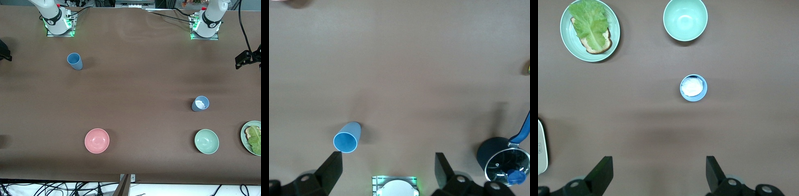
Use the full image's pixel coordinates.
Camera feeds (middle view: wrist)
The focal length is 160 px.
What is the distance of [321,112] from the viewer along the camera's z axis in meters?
0.593

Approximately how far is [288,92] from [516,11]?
2.655 ft

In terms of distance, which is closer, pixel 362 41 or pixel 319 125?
pixel 362 41

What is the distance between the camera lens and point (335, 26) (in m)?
0.500

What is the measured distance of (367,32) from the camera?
0.504 meters

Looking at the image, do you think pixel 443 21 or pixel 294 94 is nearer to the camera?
pixel 443 21

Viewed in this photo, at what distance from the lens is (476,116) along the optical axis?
1.952 ft

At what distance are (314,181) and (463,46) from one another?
540 mm

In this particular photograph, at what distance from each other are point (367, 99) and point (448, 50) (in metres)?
0.329

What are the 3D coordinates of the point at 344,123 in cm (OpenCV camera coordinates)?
(-21.5, 9.4, 60.6)

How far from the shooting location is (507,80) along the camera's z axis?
55.1cm

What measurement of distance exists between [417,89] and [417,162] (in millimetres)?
318

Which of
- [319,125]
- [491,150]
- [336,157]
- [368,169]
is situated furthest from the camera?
[368,169]

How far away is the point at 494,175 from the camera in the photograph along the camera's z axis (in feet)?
1.923

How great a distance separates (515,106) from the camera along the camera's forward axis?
22.93 inches

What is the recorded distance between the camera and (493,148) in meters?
0.571

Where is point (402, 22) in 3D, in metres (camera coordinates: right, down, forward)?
(0.005, -0.242, 0.495)
